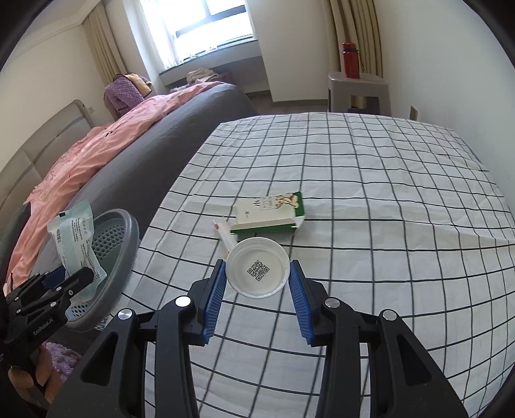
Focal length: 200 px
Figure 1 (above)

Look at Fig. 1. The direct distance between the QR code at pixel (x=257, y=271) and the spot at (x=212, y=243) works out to 14 centimetres.
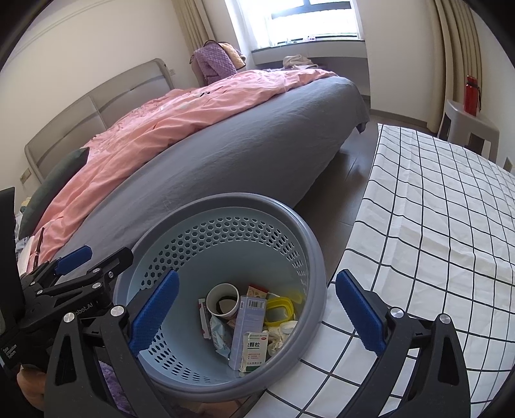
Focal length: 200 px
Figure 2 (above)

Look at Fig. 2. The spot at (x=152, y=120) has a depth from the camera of 49 centimetres.
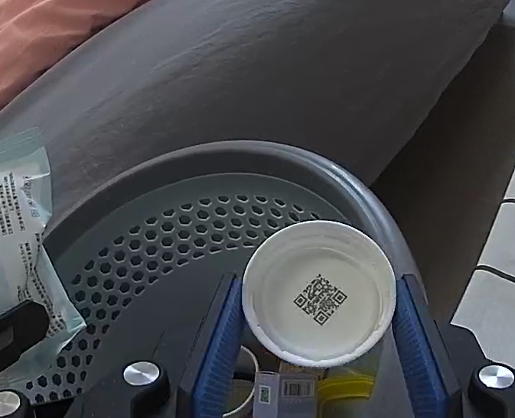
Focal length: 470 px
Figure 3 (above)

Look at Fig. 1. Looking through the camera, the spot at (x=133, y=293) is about 21 centimetres away.
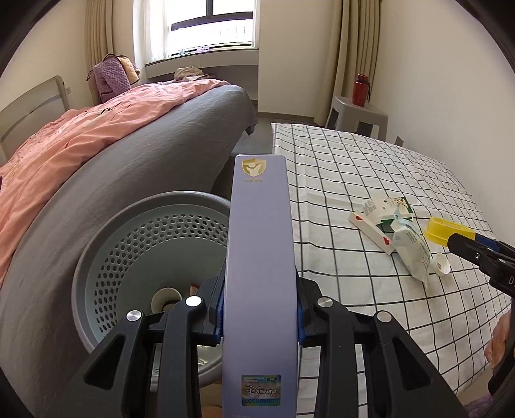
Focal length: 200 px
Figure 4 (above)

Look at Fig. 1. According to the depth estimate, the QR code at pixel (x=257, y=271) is 12 centimetres from the camera.
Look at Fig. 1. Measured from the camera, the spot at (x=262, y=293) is 12 centimetres away.
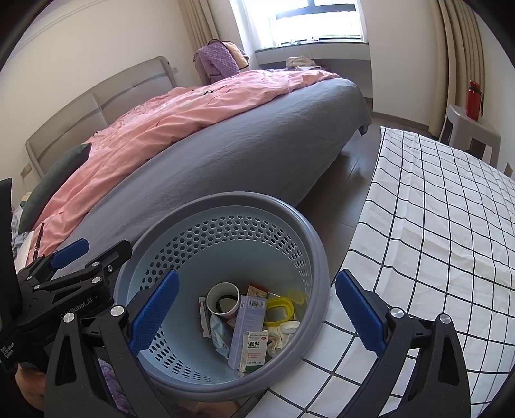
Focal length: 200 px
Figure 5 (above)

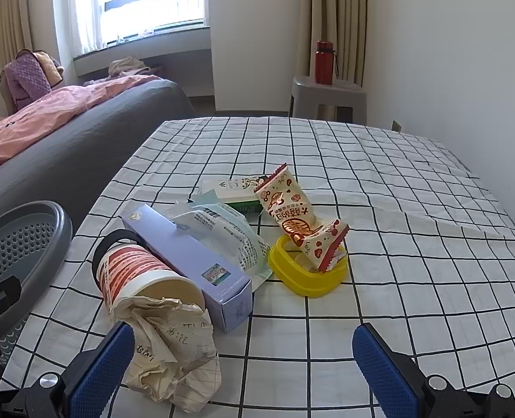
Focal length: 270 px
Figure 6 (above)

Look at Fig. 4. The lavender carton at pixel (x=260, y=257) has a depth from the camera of 9 centimetres.
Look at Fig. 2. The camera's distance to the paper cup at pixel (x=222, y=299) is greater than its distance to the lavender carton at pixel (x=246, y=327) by 7 centimetres.
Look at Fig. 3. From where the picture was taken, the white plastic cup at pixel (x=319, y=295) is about 13 centimetres away.
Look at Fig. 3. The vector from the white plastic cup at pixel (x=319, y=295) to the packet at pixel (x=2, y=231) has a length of 14 centimetres.
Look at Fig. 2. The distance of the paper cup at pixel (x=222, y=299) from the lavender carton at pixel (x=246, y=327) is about 9 centimetres.
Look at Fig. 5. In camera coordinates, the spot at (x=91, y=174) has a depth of 40 centimetres.
